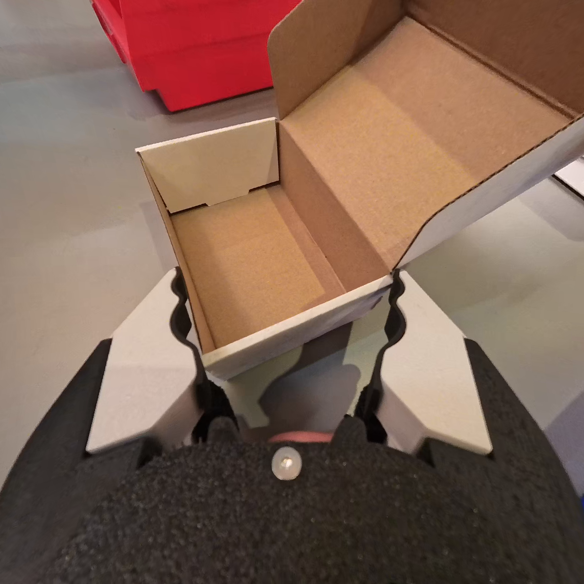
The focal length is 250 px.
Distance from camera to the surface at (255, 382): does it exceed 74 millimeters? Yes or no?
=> Yes.
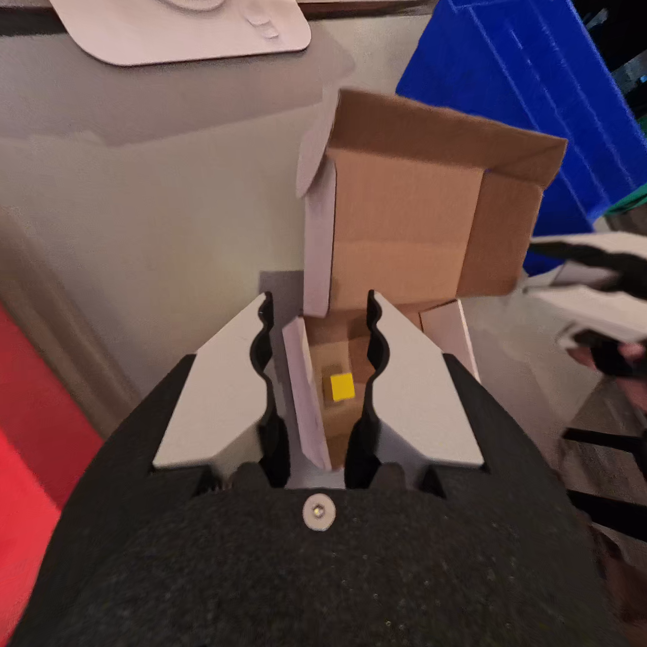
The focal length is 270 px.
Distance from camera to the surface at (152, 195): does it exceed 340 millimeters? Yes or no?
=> No.
